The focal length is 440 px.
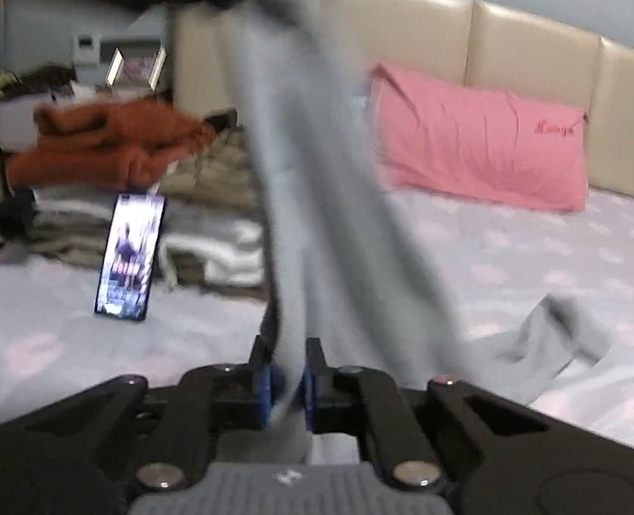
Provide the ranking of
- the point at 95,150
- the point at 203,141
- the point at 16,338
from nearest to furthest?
the point at 16,338, the point at 95,150, the point at 203,141

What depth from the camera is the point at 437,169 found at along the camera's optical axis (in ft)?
3.51

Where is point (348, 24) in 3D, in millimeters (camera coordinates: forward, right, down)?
(1188, 100, -703)

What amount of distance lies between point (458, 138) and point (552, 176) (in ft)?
0.93

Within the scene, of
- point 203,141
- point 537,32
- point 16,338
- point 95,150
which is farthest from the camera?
point 537,32

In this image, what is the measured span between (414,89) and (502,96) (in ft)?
0.91

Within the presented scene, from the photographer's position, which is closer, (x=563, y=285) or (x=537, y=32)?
(x=563, y=285)

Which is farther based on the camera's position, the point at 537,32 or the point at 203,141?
the point at 537,32

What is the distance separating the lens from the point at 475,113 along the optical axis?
3.613 feet

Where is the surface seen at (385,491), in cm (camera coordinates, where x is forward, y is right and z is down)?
(5.5, 1.0, 3.3)

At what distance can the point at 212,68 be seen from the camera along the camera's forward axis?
1279mm

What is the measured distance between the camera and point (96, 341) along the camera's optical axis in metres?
0.46

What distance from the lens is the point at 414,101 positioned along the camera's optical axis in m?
1.12

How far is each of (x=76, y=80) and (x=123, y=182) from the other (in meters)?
1.03

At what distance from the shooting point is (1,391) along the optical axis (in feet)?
1.19

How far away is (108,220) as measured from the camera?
56.8 cm

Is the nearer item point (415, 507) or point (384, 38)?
point (415, 507)

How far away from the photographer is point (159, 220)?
0.54 metres

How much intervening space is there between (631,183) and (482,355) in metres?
1.19

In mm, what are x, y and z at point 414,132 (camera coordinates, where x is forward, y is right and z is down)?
(1089, 257, -323)

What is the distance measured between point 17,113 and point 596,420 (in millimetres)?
1540

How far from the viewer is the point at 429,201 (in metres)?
1.00
